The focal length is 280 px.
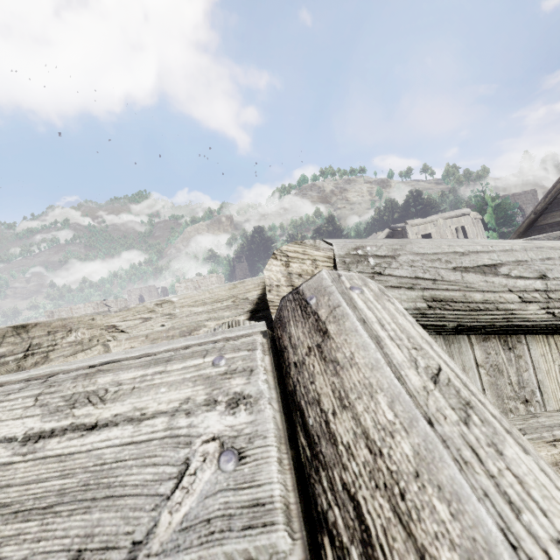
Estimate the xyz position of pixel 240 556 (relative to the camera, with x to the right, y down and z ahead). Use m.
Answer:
(-0.06, 0.43, 0.44)

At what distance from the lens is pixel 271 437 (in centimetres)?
60

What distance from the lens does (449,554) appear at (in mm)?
334

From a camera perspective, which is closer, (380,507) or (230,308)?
(380,507)

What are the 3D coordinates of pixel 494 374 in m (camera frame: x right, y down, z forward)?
(0.89, 0.39, 1.16)

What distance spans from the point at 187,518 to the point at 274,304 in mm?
716

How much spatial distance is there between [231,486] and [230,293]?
2920mm

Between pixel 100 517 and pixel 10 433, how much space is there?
417 mm

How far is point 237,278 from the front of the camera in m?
72.4

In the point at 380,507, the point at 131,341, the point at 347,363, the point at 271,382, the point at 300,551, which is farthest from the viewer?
the point at 131,341

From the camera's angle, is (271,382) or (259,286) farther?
(259,286)

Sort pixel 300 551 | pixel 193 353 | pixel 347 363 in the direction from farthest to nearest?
pixel 193 353 → pixel 347 363 → pixel 300 551

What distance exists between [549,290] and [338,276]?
0.90 meters

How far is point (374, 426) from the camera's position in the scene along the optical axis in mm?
478

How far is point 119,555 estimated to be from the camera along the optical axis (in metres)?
0.47

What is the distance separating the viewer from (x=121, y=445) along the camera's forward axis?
2.10 ft

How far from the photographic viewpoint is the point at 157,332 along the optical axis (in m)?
3.37

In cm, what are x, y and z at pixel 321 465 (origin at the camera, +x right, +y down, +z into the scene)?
(7, 33, 50)

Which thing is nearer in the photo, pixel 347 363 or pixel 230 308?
pixel 347 363

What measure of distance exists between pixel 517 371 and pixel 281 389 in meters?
1.06

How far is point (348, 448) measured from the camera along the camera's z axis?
475 mm

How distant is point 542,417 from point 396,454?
115 cm

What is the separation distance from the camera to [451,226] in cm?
1888
